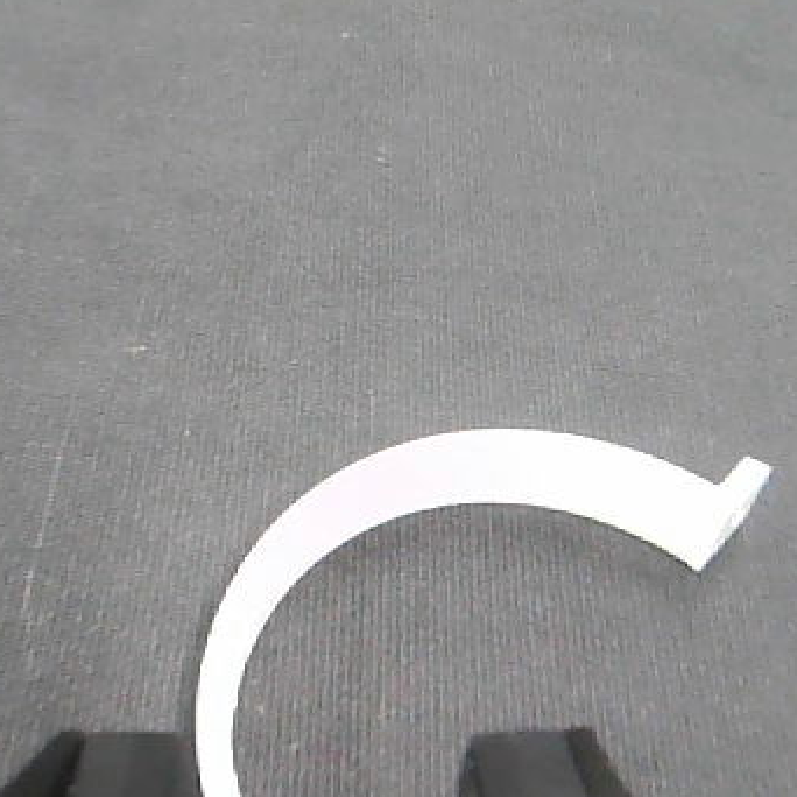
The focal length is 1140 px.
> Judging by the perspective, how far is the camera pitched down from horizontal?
around 50 deg
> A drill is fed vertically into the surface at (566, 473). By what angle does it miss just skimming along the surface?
around 12 deg
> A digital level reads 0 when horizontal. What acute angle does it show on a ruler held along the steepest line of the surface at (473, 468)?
around 79 deg
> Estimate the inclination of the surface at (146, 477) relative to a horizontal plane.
around 0 deg
